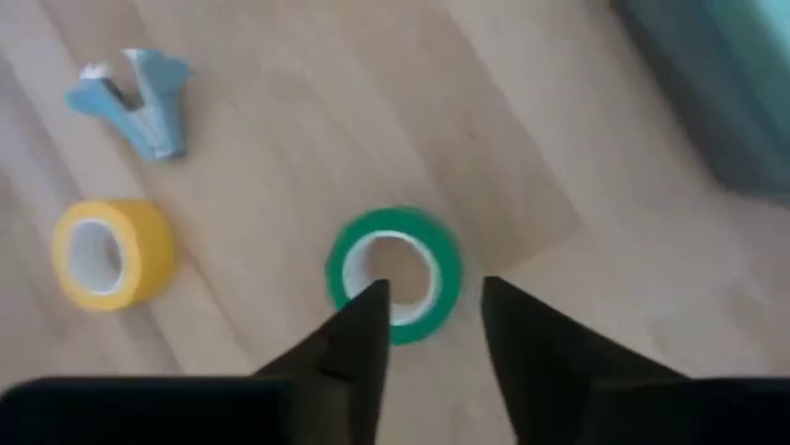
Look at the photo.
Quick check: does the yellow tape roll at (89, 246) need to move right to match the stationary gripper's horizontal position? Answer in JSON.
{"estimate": true}
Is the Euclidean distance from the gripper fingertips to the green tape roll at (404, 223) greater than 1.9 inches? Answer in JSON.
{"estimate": true}
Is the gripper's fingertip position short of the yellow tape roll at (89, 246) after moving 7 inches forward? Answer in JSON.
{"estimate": false}
